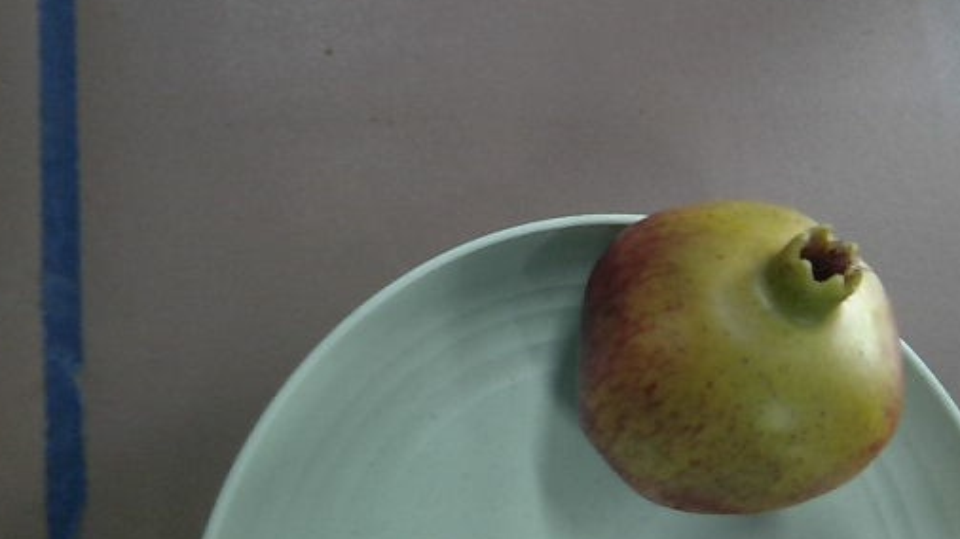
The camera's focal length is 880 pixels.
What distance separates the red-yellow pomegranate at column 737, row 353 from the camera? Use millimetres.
The red-yellow pomegranate at column 737, row 353 lies at roughly 197 millimetres from the camera.

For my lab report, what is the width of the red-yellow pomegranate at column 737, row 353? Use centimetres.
Measured across, the red-yellow pomegranate at column 737, row 353 comes to 7.5 centimetres.

